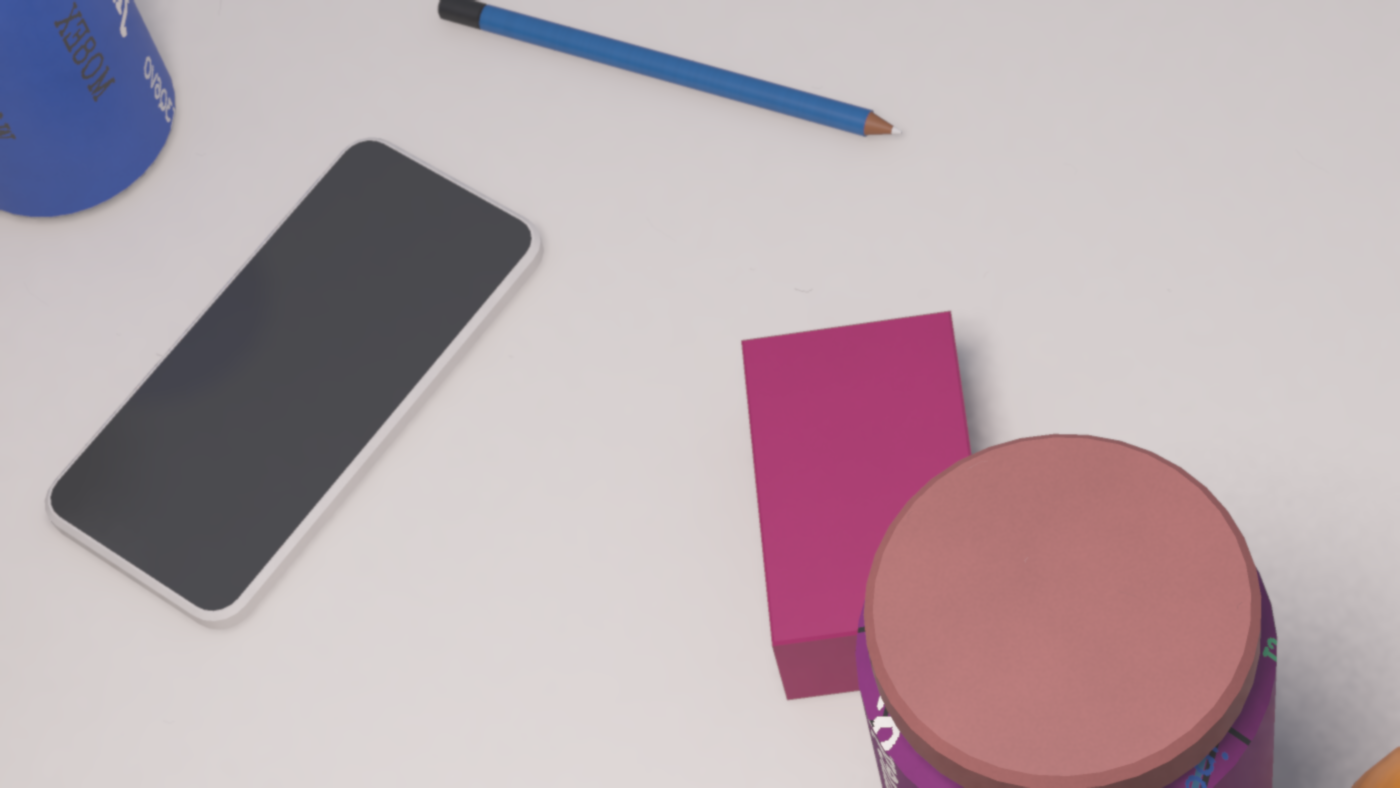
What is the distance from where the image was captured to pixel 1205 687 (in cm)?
61.7

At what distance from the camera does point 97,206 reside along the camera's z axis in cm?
89.8

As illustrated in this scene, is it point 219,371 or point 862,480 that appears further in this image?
point 219,371

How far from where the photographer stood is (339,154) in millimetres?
892

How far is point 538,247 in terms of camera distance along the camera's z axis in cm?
86.8

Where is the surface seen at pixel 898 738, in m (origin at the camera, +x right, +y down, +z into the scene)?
(0.040, 0.069, 0.639)

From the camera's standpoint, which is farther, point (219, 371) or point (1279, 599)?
point (219, 371)

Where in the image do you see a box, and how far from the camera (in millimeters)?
(842,472), 790 millimeters

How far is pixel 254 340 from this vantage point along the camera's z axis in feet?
2.834

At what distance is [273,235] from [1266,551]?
284 mm

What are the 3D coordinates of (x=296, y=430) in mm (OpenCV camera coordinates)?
(-107, 10, 848)

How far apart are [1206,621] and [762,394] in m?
0.203

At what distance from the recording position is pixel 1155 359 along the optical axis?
83.2 cm

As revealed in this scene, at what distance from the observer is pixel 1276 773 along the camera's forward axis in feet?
2.527

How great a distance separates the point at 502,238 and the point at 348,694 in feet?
0.443

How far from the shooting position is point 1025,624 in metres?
0.629

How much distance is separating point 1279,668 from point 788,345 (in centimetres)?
14.6

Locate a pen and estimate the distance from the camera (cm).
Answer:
(666, 67), 89.1 cm
